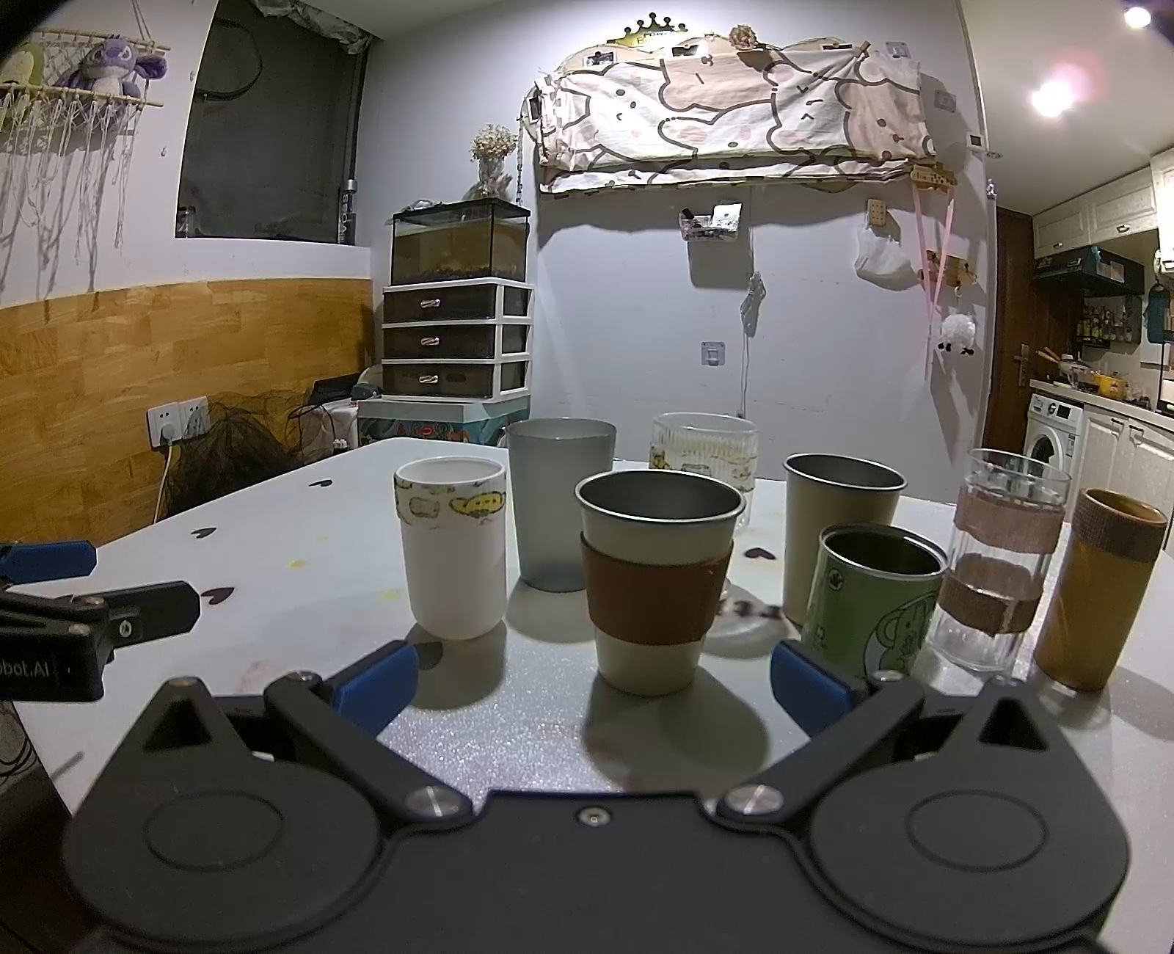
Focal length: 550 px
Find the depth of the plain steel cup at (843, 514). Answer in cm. approx. 29.9 cm
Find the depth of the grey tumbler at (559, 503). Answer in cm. approx. 36.1 cm
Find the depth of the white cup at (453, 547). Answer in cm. approx. 29.2 cm
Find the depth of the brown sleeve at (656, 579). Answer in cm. approx. 24.5 cm
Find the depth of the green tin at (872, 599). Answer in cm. approx. 23.9 cm
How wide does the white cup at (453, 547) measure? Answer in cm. approx. 6.1 cm
